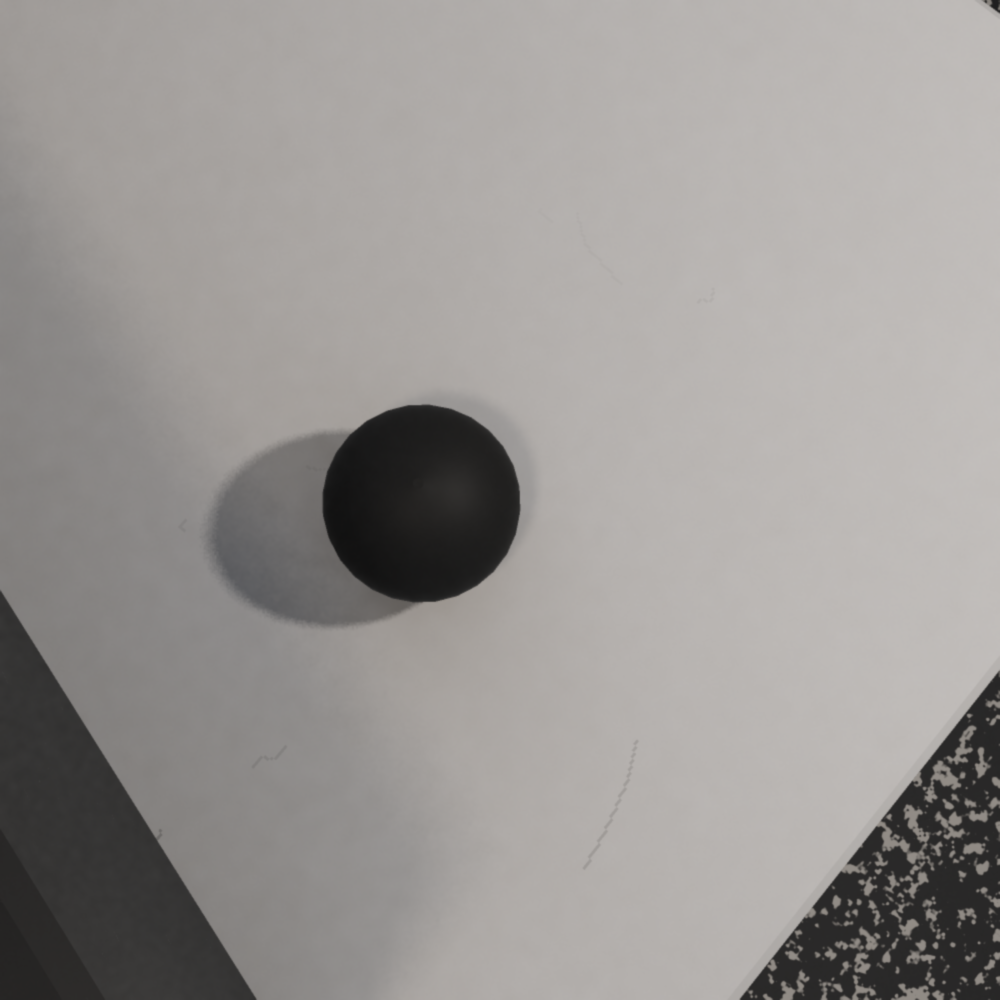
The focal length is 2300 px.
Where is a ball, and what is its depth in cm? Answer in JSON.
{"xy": [421, 503], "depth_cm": 44.3}
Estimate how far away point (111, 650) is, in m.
0.477
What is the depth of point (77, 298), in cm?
49.1
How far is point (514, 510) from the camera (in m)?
0.456
